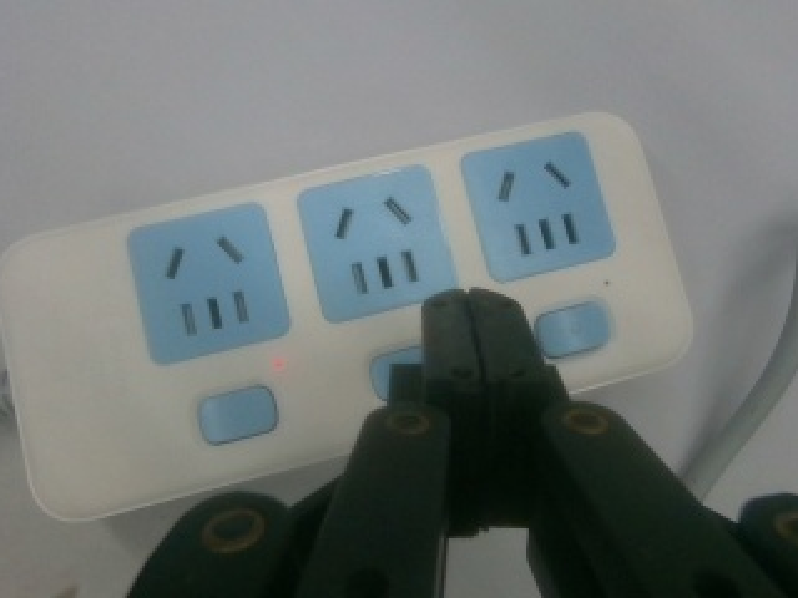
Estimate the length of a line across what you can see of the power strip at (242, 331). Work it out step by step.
True span ≈ 16.6 cm
Opposite edges: (12, 389), (665, 226)
Apparent span = √((665 - 12)² + (389 - 226)²) = 673 px
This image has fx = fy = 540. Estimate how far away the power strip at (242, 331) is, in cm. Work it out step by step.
Distance = focal length × true span / apparent span = 540 × 16.6 / 673 = 13.3 cm
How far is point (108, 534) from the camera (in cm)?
15.2
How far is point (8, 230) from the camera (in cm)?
16.0
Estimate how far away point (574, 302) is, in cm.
13.7
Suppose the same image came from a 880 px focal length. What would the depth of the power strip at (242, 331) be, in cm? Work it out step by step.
Distance = focal length × true span / apparent span = 880 × 16.6 / 673 = 21.7 cm
